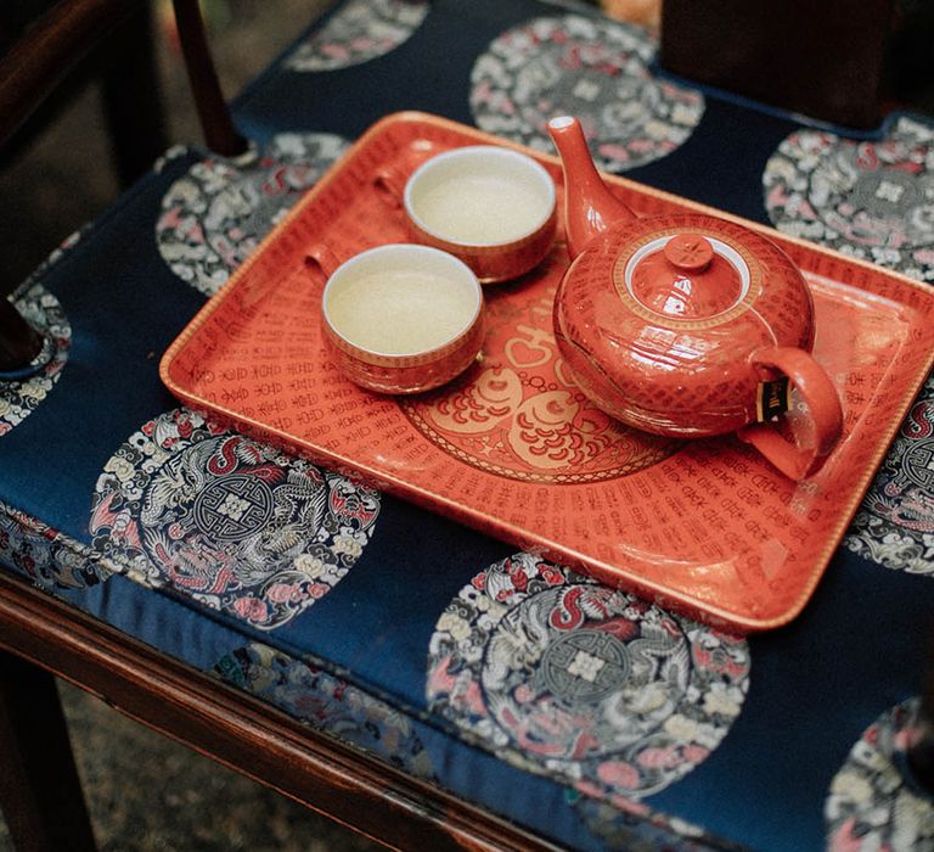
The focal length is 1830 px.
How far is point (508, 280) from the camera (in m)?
0.843
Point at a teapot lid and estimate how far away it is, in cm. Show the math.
Position in the image: (686, 276)
Endpoints: (619, 272), (750, 280)
Size in the image = sqrt((750 - 619)**2 + (280 - 272)**2) = 131 px
Physical size ~ 5.3 cm
Depth = focal length * physical size / size in the image = 1830 * 5.3 / 131 = 74.0 cm
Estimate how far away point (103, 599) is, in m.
0.779
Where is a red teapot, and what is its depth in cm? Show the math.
Position in the image: (687, 323)
Endpoints: (549, 130), (826, 454)
Size in the image = sqrt((826 - 549)**2 + (454 - 130)**2) = 426 px
Physical size ~ 17.3 cm
Depth = focal length * physical size / size in the image = 1830 * 17.3 / 426 = 74.3 cm
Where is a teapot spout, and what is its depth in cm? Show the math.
Position in the image: (583, 188)
Endpoints: (564, 116), (596, 235)
Size in the image = sqrt((596 - 564)**2 + (235 - 116)**2) = 123 px
Physical size ~ 5.4 cm
Depth = focal length * physical size / size in the image = 1830 * 5.4 / 123 = 80.3 cm
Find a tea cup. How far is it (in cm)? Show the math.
Position in the image: (480, 208)
Endpoints: (378, 175), (555, 231)
Size in the image = sqrt((555 - 378)**2 + (231 - 175)**2) = 186 px
Physical size ~ 8.6 cm
Depth = focal length * physical size / size in the image = 1830 * 8.6 / 186 = 84.6 cm
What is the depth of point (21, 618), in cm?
81.1
